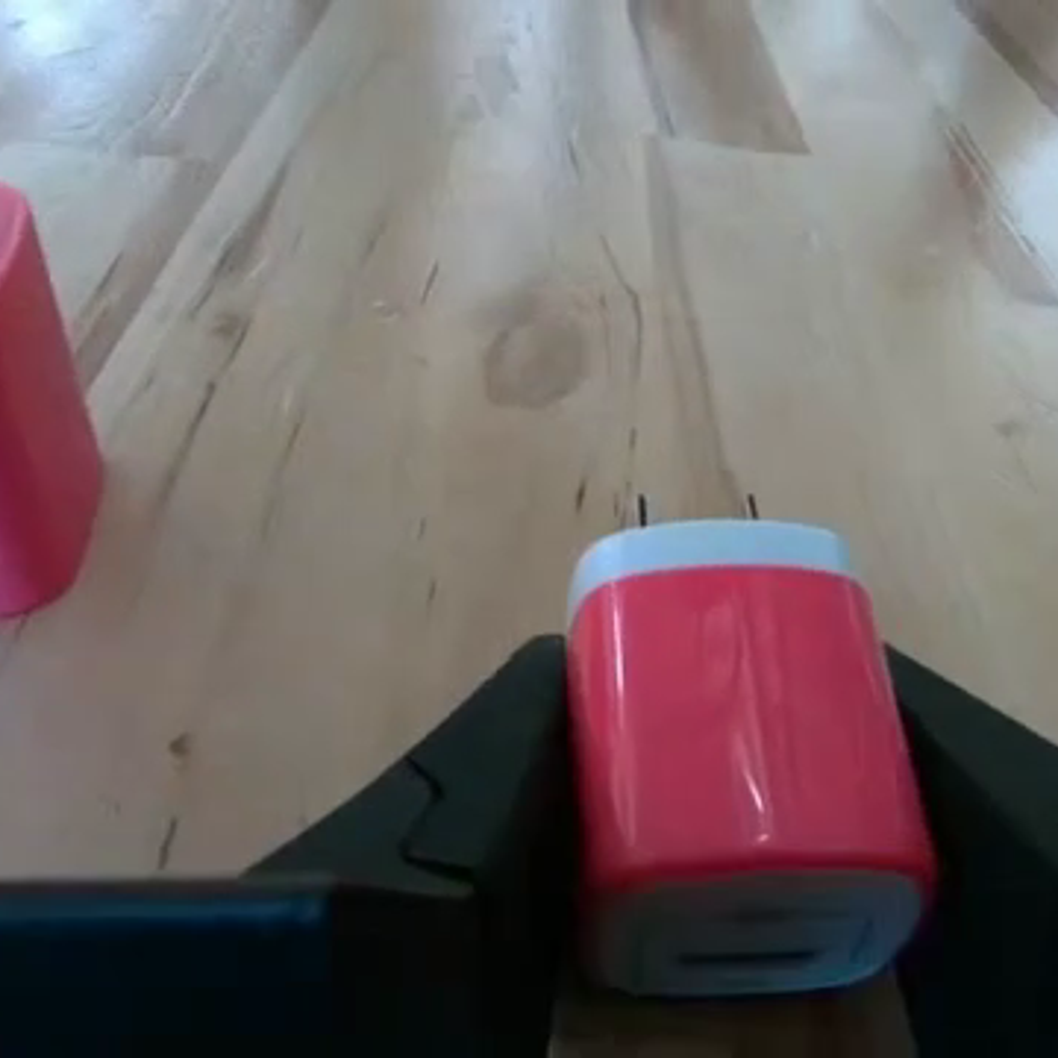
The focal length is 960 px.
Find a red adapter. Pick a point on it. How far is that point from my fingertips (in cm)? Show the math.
Where the fingertips would meet: pixel (708, 703), depth ≈ 11.0 cm
Red adapter: pixel (753, 827), depth ≈ 7.0 cm
Ahead = object depth - fingertip depth = 7.0 - 11.0 = -4.0 cm
Right of the fingertips ≈ 0.0 cm
Down from the fingertips ≈ 0.2 cm
Distance = sqrt(ahead^2 + right^2 + down^2) = sqrt((-4.0)^2 + 0.0^2 + 0.2^2) = 4.0 cm
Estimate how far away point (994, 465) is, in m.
0.159
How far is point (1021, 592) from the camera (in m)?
0.138
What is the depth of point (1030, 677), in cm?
12.7
